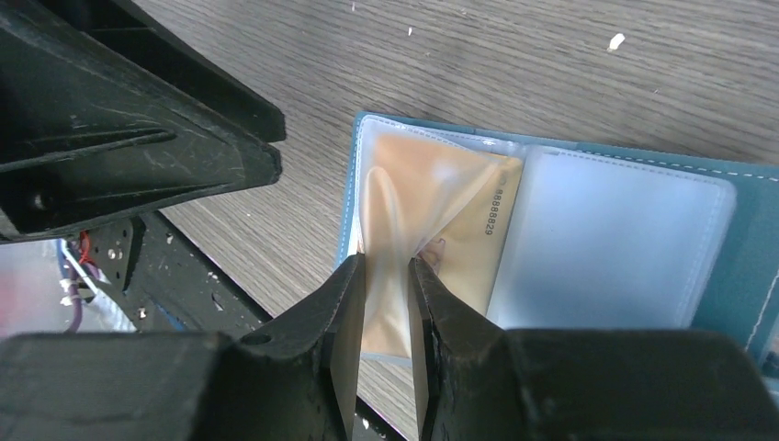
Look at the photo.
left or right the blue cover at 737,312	right
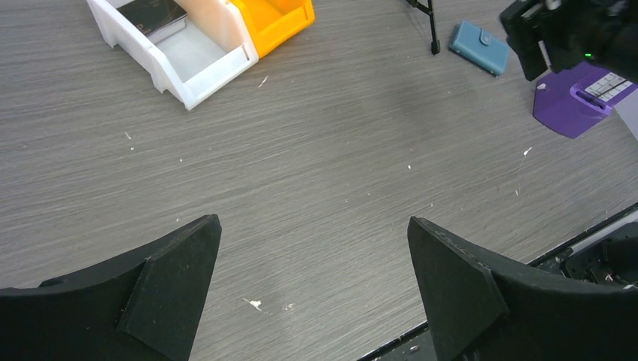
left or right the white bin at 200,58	left
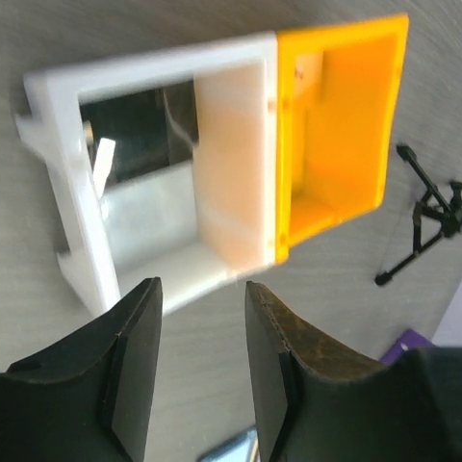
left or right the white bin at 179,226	left
